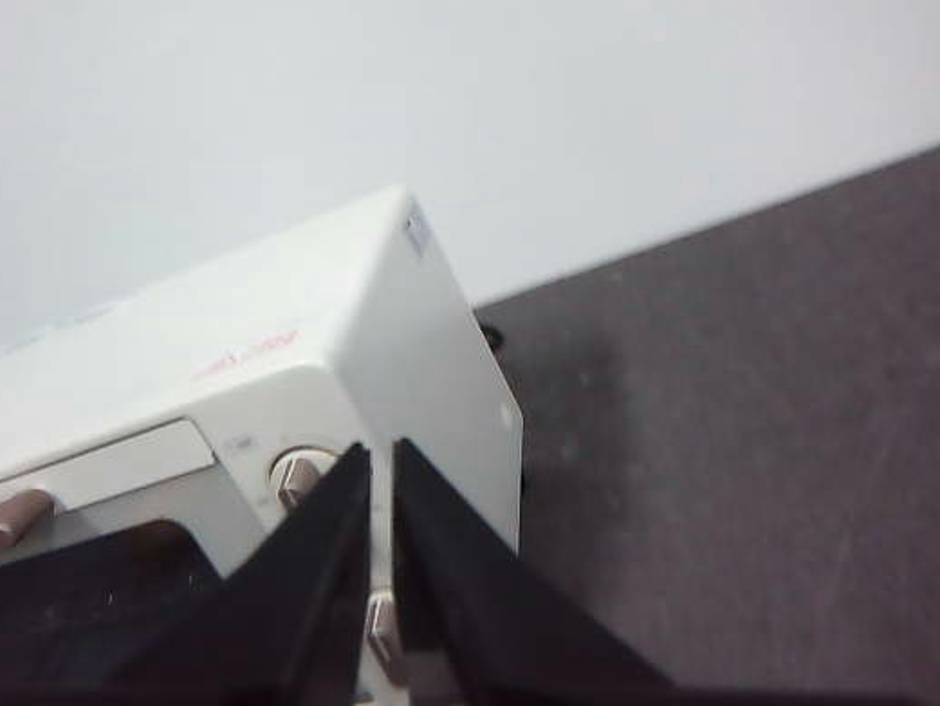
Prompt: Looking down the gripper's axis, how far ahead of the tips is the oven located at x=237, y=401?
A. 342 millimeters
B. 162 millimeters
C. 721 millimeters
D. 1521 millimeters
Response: B.

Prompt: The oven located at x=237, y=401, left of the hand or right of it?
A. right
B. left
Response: B.

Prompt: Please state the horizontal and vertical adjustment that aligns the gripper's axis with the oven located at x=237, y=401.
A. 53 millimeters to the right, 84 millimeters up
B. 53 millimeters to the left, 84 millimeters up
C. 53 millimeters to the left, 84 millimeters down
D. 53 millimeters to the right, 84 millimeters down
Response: C.

